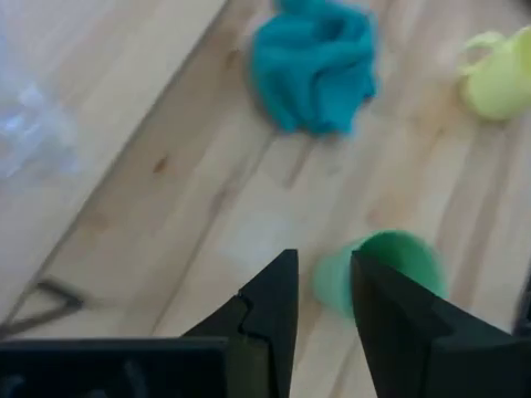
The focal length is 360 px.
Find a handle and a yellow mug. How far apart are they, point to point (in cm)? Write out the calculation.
Handle: at (490, 39), depth ≈ 49.0 cm
Yellow mug: at (527, 79), depth ≈ 38.1 cm
Difference across the image ≈ 9.6 cm
Depth difference = 49.0 − 38.1 = 10.9 cm
Distance = √(difference across the image² + depth difference²) = √(9.6² + 10.9²) = 14.5 cm
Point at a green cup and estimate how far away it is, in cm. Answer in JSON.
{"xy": [398, 250], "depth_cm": 29.8}
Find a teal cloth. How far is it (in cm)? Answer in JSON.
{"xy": [313, 55], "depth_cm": 35.1}
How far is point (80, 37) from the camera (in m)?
0.21
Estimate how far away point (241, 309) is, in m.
0.07
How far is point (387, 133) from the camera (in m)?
0.43
